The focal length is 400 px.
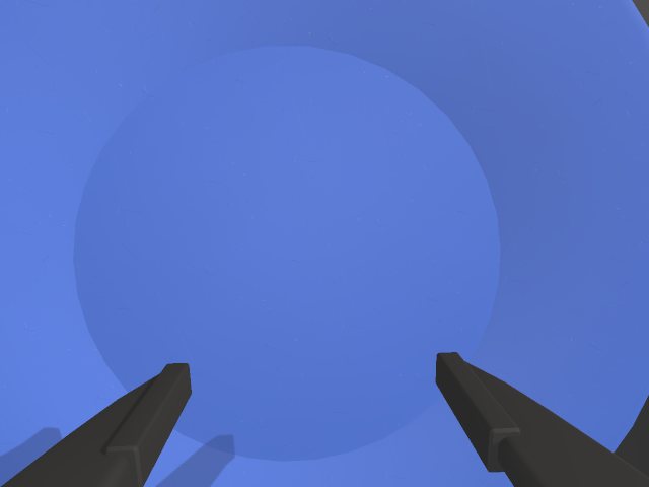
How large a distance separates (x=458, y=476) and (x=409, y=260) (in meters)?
0.076

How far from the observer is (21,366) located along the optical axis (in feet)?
0.393

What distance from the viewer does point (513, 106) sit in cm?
11.7

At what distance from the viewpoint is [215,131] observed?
0.118 meters

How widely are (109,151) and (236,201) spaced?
3.9 centimetres

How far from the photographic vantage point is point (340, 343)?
0.132 metres

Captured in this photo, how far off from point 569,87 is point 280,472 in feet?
0.497

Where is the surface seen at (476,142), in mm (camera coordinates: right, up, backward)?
(47, 31, -123)

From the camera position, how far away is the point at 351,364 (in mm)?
133

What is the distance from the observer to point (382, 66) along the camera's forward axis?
0.118 meters

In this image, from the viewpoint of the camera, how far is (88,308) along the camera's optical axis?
0.124 m

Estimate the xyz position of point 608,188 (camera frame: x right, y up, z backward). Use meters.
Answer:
(0.084, 0.016, -0.118)

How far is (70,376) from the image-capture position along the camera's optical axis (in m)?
0.125

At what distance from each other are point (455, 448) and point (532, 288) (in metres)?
0.060
